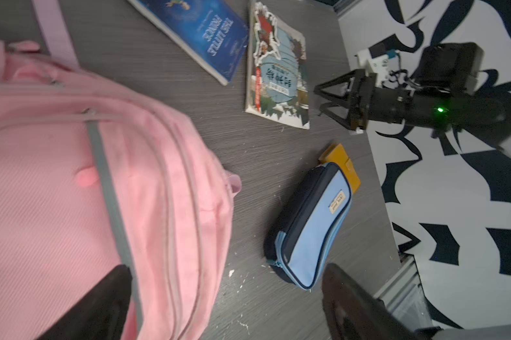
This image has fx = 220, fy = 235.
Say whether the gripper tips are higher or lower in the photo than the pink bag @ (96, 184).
lower

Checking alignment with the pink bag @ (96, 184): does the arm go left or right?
left

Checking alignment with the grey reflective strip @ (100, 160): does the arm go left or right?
left

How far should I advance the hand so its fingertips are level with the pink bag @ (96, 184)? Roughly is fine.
0.11 m

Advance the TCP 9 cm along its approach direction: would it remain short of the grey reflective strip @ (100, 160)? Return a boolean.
true

